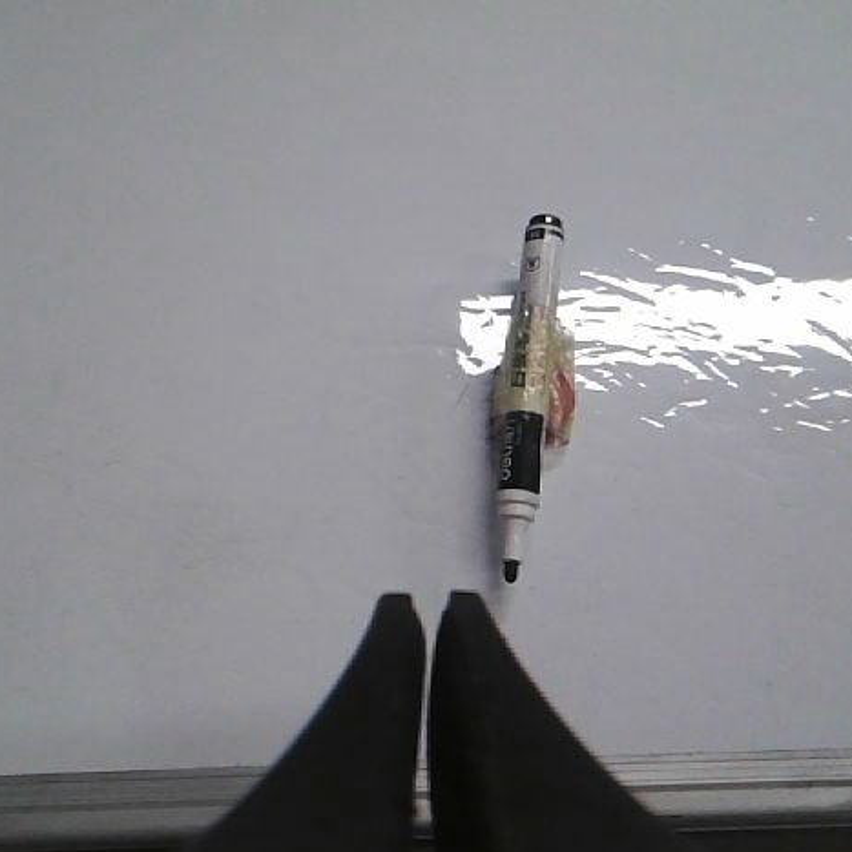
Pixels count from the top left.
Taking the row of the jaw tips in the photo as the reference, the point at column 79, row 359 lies above it.
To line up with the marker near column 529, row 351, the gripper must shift right.
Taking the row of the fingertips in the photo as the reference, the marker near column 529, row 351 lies above it.
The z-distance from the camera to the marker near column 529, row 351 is 31.3 cm.
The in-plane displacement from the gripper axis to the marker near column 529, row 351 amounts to 3.9 cm to the right and 2.2 cm down.
